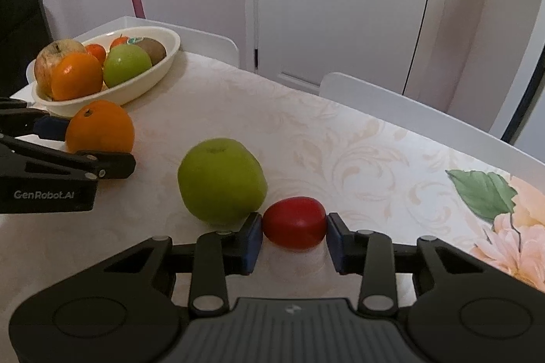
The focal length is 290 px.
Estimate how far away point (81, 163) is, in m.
0.129
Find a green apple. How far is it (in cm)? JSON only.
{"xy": [222, 180], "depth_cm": 14.8}
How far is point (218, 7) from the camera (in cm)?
115.7
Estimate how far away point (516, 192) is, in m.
0.194
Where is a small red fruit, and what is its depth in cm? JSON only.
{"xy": [295, 223], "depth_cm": 13.0}
